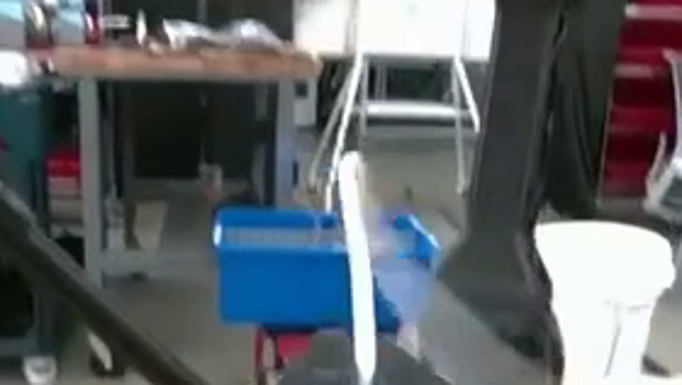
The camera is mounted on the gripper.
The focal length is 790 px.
Straight-line distance, the surface at (227,123) to the surface at (580,247): 1.7 m.
The 3D distance between the surface at (84,247) and the surface at (602,266) comes to 1.6 m.
Of the pair the surface at (227,123) and the surface at (381,366), the one farther out is the surface at (227,123).
Comparing the surface at (602,266) and the surface at (239,118), the more distant object is the surface at (239,118).
